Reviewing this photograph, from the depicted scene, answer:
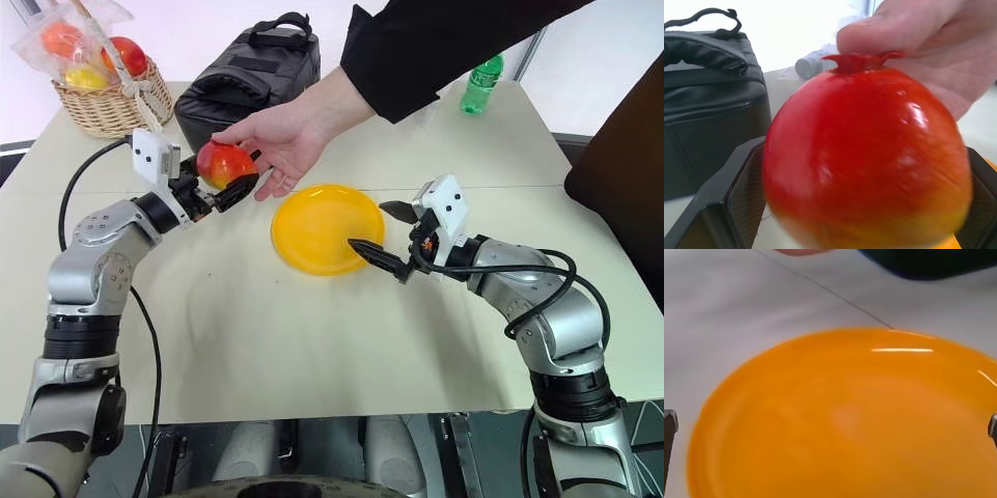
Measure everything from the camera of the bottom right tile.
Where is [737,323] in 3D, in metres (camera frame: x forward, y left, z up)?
(0.360, 0.075, 0.041)

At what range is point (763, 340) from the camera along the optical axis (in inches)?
13.48

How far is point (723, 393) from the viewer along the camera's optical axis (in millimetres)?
265

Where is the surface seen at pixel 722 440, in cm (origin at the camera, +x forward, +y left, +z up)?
(24.5, 6.0, -3.8)

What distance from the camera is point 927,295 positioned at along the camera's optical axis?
15.29 inches

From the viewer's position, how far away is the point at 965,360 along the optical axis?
288 millimetres

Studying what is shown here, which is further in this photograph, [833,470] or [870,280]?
[870,280]

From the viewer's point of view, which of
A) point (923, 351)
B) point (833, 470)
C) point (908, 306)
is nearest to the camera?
point (833, 470)

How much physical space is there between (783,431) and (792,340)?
0.221 feet

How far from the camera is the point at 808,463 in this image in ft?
0.791

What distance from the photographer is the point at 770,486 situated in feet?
0.750

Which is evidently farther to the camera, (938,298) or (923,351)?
(938,298)

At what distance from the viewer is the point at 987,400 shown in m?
0.273

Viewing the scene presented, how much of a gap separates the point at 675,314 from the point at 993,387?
0.250 meters

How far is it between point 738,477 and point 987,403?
0.486 ft

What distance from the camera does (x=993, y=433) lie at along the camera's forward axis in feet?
0.348

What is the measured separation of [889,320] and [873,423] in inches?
4.74

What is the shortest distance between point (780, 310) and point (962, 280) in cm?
15.6

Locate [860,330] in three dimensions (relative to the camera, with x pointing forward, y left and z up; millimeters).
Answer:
(303, -19, 28)

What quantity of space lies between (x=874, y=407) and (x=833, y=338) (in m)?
0.056

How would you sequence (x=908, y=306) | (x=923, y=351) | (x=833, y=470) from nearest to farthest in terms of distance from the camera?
(x=833, y=470)
(x=923, y=351)
(x=908, y=306)

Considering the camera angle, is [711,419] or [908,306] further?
[908,306]

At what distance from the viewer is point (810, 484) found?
0.751 feet
